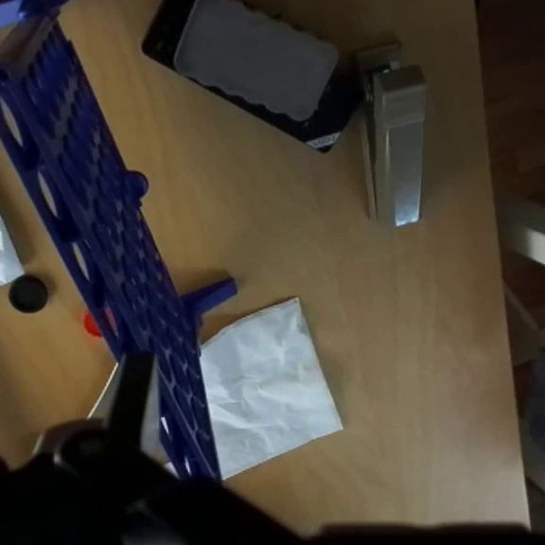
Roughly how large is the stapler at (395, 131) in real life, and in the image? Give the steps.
True size ≈ 13.7 cm
Opposite edges: (388, 44), (403, 226)
Size in pixels = √((403 − 388)² + (226 − 44)²) = 183 px
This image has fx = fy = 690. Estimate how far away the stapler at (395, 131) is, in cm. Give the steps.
Depth = focal length × true size / size in pixels = 690 × 13.7 / 183 = 51.7 cm
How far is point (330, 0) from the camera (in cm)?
49.7
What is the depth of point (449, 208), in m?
0.591
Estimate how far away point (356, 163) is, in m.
0.560
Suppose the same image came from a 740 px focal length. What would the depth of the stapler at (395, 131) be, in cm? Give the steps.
Depth = focal length × true size / size in pixels = 740 × 13.7 / 183 = 55.4 cm
